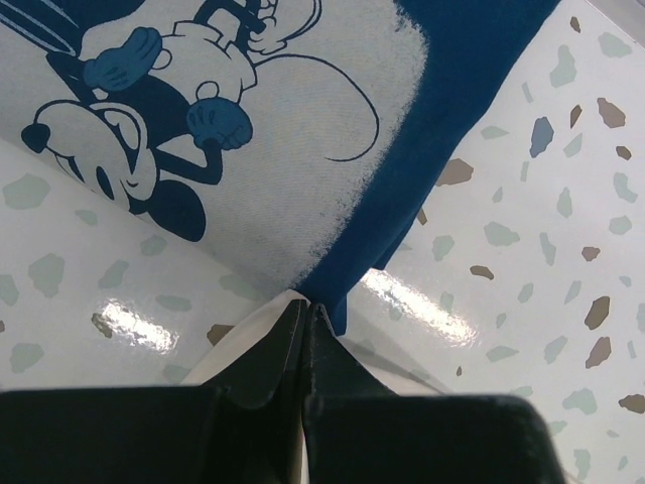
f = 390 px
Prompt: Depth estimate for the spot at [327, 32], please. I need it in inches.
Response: Approx. 6.0 in.

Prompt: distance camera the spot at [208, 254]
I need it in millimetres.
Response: Approx. 155 mm.

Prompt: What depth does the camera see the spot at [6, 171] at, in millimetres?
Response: Approx. 170 mm.

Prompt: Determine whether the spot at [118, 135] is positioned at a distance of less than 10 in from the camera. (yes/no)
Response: Yes.

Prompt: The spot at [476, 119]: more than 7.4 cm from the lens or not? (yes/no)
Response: Yes.

